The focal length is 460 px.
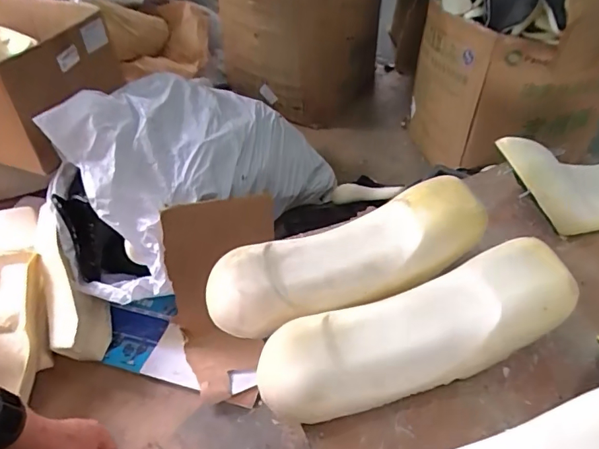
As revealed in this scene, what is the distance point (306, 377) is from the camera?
0.661 metres

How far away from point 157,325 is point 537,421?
1.061 meters

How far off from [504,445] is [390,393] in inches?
6.76

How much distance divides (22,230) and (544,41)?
5.443 feet

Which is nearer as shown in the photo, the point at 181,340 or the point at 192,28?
the point at 181,340

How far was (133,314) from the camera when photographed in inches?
55.46

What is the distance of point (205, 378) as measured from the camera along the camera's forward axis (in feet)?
4.082

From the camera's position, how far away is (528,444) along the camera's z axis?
57.8cm

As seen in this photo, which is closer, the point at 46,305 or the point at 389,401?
the point at 389,401

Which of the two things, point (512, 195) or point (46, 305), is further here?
point (46, 305)

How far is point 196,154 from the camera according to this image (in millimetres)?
1348

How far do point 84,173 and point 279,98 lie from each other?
109.7 centimetres

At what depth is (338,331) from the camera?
0.752 meters

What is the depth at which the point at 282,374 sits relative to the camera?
67.8cm

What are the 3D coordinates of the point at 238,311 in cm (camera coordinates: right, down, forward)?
(-10.1, 14.6, 78.4)

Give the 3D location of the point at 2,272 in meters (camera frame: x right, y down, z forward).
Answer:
(-0.786, 0.128, 1.296)

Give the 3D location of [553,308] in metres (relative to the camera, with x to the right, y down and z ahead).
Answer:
(0.380, 0.125, 0.665)

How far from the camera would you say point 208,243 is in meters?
1.300

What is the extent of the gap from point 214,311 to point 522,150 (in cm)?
66.3

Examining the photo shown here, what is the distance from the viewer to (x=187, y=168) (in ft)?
4.266

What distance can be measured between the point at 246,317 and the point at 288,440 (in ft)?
1.705

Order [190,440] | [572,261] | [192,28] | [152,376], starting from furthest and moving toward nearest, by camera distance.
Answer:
[192,28] > [152,376] > [190,440] > [572,261]

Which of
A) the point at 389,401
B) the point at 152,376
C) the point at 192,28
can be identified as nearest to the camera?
the point at 389,401
